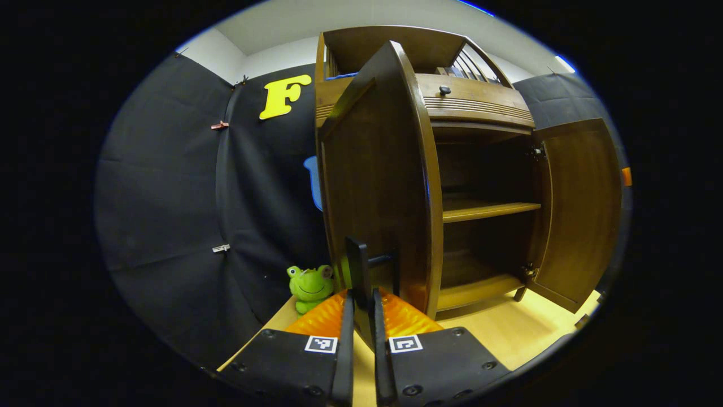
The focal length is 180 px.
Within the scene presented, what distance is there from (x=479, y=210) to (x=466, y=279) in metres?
0.320

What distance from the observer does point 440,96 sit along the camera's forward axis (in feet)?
0.987

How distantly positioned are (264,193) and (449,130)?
2.640 feet

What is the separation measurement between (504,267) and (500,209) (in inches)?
14.21

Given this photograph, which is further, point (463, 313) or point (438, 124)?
point (463, 313)

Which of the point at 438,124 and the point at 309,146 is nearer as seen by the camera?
the point at 438,124

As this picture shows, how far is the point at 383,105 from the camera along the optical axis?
0.426 ft

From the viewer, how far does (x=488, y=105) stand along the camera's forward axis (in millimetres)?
283

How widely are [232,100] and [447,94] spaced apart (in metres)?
1.125

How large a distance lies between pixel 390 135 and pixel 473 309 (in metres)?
0.621

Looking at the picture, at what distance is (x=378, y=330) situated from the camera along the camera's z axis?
7.1 centimetres

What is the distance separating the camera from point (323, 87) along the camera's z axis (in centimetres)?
32.9

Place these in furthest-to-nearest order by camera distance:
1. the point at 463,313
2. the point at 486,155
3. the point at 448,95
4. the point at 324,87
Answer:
1. the point at 486,155
2. the point at 463,313
3. the point at 324,87
4. the point at 448,95

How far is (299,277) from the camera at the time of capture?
492 mm

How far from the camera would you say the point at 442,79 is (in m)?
0.296

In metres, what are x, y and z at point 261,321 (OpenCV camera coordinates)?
(-0.617, 0.815, 0.775)

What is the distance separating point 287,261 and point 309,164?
1.850ft

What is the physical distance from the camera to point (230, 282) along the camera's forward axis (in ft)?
2.259

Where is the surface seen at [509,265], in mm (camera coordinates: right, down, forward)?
(555, 253, 469)

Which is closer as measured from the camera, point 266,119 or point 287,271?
point 287,271

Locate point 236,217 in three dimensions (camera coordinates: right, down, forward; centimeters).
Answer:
(-63.4, 7.0, 76.5)

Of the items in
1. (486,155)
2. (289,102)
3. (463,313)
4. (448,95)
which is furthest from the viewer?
(289,102)

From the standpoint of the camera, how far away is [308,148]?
0.763m
